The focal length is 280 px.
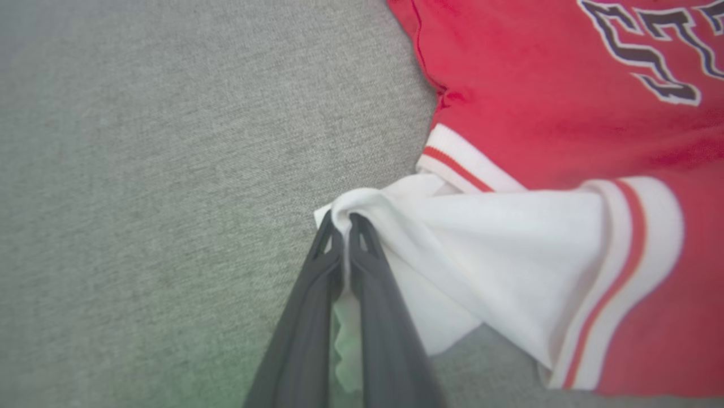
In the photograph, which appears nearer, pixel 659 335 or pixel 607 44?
pixel 659 335

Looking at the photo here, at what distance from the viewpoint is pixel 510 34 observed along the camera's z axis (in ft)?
0.418

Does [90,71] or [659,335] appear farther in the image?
[90,71]

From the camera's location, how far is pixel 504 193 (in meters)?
0.097

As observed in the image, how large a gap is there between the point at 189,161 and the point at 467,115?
0.117 metres

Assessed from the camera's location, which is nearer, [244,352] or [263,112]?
[244,352]

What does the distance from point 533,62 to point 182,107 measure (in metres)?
0.161

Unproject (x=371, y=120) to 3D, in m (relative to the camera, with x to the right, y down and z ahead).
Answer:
(0.005, -0.031, 0.117)

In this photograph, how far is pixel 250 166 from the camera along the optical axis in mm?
113

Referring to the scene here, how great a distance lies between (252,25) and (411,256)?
0.140 meters

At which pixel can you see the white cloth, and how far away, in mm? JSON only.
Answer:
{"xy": [509, 243], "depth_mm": 92}

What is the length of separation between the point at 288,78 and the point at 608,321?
15.4 centimetres

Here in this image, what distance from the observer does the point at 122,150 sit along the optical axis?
4.73 inches

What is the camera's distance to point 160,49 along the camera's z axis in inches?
5.56

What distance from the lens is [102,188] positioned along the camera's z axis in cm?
11.4

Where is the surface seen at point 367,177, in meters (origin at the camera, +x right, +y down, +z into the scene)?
(0.003, -0.007, 0.109)

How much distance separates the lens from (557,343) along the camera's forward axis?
0.291 ft

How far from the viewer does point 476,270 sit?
9.5 cm
